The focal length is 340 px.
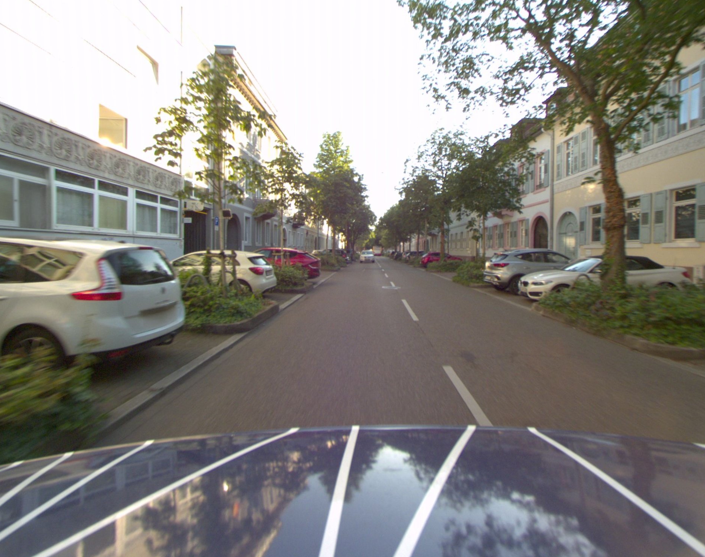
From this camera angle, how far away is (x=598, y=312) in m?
6.84

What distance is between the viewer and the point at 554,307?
8.35 meters

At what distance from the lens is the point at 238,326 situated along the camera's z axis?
262 inches

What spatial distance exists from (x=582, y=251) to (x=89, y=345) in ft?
67.2

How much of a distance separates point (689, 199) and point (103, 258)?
55.9 ft

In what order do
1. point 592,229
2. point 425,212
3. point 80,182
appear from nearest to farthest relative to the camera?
point 80,182 < point 592,229 < point 425,212

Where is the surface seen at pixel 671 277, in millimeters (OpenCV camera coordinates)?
(8749, -40, 9311)

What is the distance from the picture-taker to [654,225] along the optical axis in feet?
42.7

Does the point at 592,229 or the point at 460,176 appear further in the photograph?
the point at 592,229

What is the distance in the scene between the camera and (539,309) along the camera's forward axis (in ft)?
29.0

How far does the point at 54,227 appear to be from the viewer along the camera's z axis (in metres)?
10.2

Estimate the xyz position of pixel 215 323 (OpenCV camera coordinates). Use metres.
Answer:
(-2.53, 0.82, 6.49)

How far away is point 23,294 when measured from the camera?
3.73 meters

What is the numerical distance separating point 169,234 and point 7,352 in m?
13.3

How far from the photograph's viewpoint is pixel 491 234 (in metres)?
30.8

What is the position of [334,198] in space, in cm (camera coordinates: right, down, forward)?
(-118, -553, 2319)

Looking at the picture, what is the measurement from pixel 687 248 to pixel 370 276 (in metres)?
13.3

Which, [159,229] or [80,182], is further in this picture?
[159,229]

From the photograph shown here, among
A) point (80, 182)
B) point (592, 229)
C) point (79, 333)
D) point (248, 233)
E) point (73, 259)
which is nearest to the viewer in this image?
point (79, 333)

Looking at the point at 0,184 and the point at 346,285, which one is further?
the point at 346,285

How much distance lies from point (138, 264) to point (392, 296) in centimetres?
834

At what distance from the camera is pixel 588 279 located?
9.49 meters

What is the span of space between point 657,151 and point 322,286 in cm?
1447
